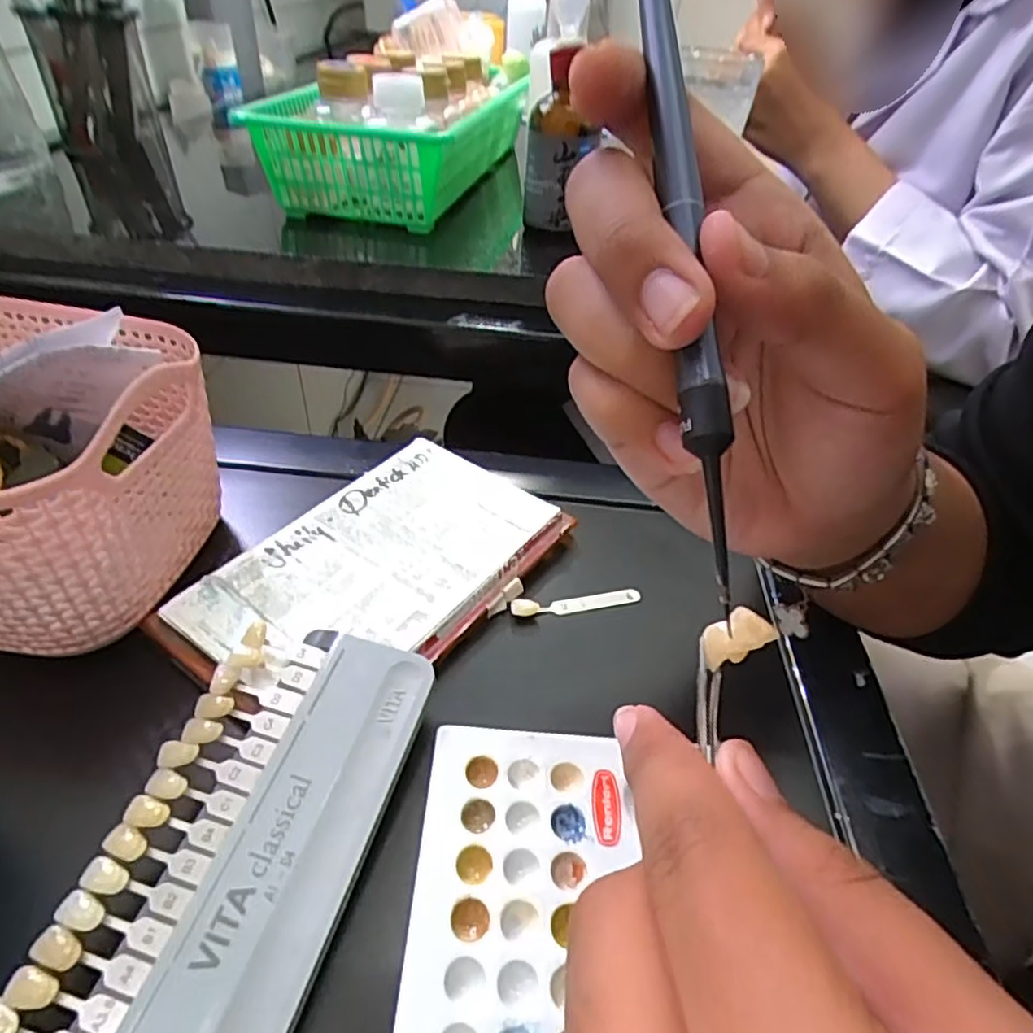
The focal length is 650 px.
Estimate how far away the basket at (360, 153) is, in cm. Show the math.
Edge pixels: (230, 121), (524, 109)
Actual size ≈ 20.6 cm
Apparent size = √((524 − 230)² + (121 − 109)²) = 294 px
Distance from the camera = focal length × actual size / apparent size = 650 × 20.6 / 294 = 45.5 cm
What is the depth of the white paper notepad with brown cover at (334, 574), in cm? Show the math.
Edge pixels: (200, 678), (506, 478)
Actual size ≈ 15.0 cm
Apparent size = √((506 − 200)² + (678 − 478)²) = 366 px
Distance from the camera = focal length × actual size / apparent size = 650 × 15.0 / 366 = 26.6 cm
